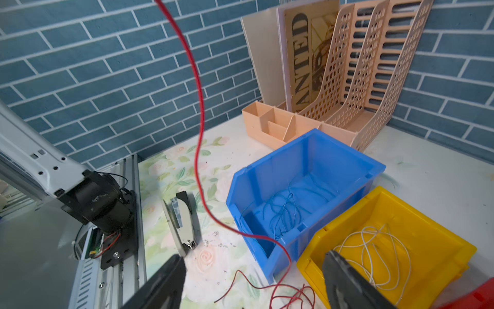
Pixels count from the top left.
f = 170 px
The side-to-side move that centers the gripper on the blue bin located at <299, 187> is 11.6 centimetres to the right.
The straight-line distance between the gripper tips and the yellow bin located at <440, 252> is 31.1 centimetres.
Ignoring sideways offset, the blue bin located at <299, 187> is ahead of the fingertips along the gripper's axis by 28.1 centimetres.
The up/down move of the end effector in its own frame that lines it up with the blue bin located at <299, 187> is 15.0 centimetres down.
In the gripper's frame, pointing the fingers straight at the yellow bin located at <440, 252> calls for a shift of 26.5 centimetres to the right and 12.7 centimetres down.
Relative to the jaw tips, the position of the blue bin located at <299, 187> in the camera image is higher.
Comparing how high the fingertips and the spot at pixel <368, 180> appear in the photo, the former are lower.
